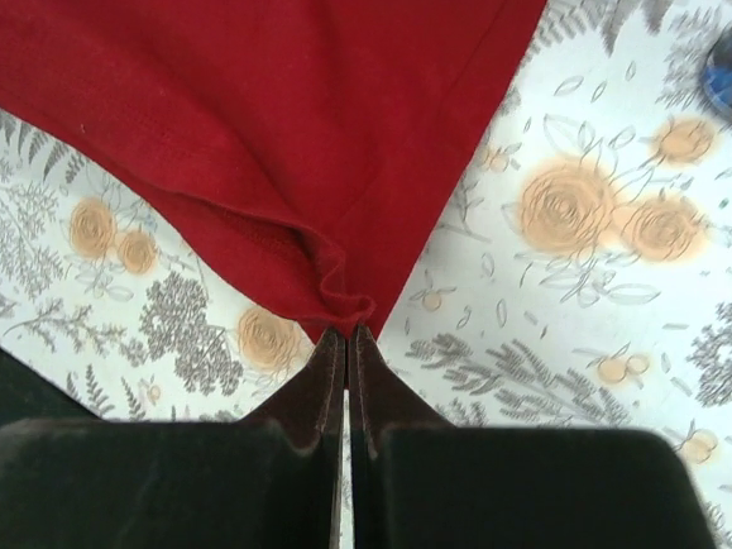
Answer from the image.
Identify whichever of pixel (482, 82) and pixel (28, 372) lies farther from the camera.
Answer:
pixel (28, 372)
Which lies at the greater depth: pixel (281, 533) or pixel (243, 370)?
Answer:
pixel (243, 370)
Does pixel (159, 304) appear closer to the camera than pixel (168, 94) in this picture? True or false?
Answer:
False
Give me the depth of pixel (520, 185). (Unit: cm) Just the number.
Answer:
24.1
